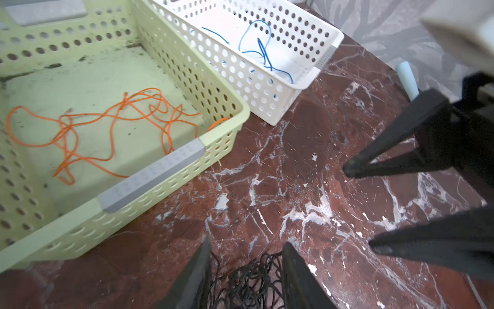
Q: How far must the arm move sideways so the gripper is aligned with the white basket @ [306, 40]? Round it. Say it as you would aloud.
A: right thirteen centimetres
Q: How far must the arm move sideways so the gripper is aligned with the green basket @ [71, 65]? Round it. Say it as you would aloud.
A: left twenty-seven centimetres
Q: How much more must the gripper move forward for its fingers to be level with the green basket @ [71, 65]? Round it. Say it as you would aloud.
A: twenty-four centimetres
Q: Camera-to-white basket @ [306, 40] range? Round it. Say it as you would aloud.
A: thirty-five centimetres
